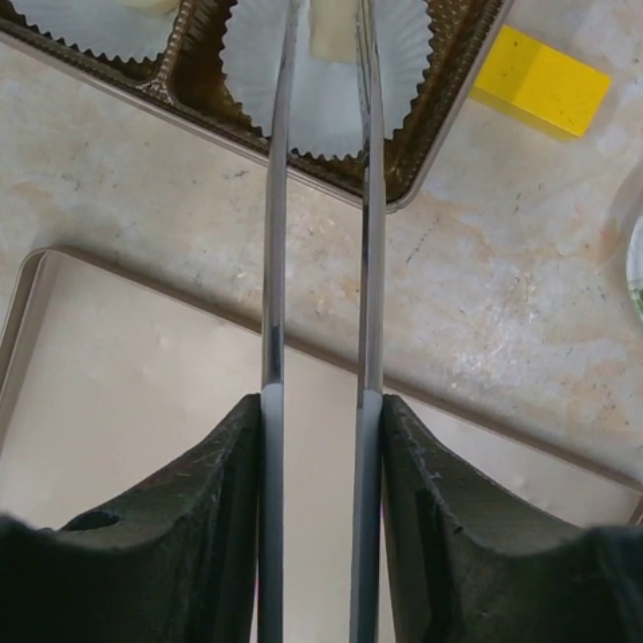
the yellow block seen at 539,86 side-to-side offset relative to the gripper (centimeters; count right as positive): 8.1
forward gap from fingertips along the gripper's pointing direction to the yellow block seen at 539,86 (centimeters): 13.3
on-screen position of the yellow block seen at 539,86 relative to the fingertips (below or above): above
